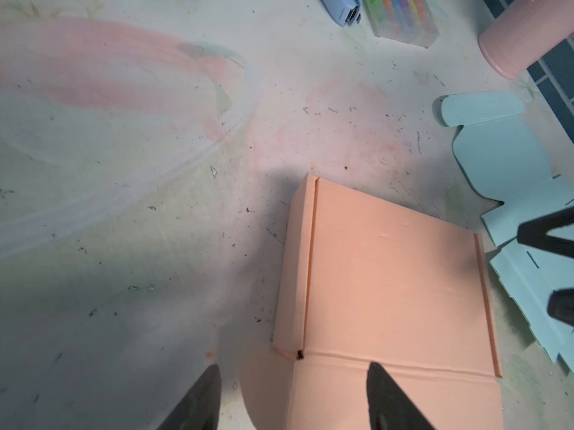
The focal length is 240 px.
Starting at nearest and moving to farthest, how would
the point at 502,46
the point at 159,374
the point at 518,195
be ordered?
the point at 159,374, the point at 518,195, the point at 502,46

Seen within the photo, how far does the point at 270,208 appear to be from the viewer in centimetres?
19.0

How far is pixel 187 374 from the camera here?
13.5 cm

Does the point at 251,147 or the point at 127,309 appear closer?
the point at 127,309

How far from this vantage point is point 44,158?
0.503ft

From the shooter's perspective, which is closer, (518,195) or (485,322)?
(485,322)

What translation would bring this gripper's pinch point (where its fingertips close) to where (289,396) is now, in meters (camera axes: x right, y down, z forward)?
(0.000, 0.024, 0.020)

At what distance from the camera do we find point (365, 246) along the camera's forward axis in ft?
0.51

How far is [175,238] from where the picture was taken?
160mm

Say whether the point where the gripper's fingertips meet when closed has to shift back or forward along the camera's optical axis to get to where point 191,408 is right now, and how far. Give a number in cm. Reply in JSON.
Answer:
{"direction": "back", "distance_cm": 2.2}

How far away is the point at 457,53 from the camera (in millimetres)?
386

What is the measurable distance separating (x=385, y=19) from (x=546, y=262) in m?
0.34

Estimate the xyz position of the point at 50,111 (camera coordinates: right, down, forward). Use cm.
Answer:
(-15.3, -6.2, 16.5)

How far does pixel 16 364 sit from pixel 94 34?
21.0 cm

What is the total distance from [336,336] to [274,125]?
16.8 cm

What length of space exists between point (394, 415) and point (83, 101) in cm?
23.7

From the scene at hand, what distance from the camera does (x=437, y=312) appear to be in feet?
0.51

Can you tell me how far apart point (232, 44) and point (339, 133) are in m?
0.12

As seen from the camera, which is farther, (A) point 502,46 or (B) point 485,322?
(A) point 502,46

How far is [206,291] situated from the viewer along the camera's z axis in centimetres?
15.4

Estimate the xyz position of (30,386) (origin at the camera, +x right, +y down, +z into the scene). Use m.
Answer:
(-0.126, 0.078, 0.114)

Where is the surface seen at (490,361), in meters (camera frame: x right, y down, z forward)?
(0.139, 0.093, 0.154)

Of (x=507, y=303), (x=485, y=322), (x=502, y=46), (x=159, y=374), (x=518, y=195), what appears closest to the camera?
(x=159, y=374)

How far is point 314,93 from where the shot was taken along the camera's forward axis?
0.25 metres

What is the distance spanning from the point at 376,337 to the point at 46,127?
237 mm

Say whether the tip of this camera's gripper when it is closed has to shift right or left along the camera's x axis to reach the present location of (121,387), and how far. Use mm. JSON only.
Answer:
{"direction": "left", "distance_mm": 90}

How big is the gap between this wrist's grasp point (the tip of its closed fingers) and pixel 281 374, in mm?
39
